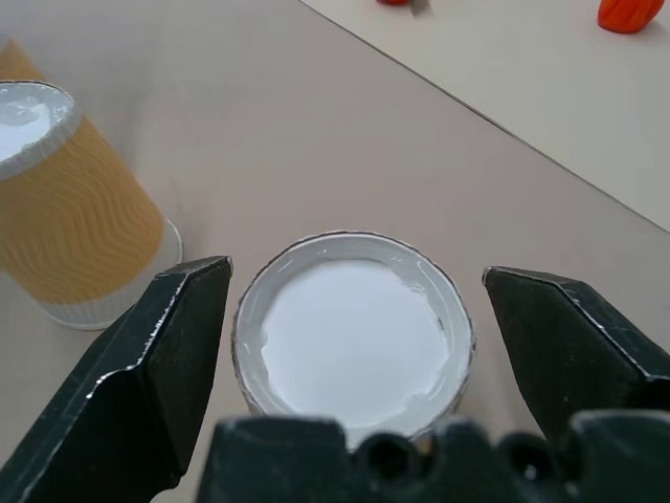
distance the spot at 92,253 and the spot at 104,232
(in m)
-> 0.009 meters
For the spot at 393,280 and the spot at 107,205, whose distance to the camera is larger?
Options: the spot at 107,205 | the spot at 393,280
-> the spot at 107,205
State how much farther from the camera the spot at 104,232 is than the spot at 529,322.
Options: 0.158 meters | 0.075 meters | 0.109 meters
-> 0.075 meters
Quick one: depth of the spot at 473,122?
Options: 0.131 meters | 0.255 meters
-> 0.255 meters
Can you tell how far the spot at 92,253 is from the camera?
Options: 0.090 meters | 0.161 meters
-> 0.161 meters
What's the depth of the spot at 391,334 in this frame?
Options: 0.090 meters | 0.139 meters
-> 0.090 meters
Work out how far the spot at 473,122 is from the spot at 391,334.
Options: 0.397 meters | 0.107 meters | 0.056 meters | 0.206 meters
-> 0.206 meters
